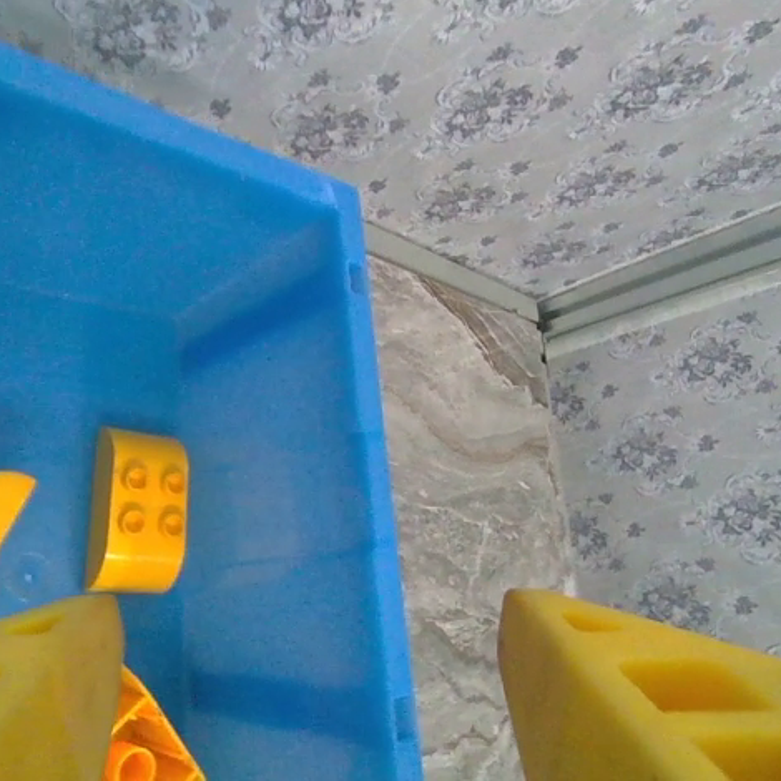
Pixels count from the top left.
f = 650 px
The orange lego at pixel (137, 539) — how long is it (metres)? 0.059 m, roughly.
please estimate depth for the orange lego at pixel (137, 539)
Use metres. The depth is 0.241 m.
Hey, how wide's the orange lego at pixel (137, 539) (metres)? 0.035 m or so.
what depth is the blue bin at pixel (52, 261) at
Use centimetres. About 24.0 cm from the camera.
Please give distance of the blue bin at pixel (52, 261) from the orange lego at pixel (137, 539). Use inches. Around 4.2 in, point to point.
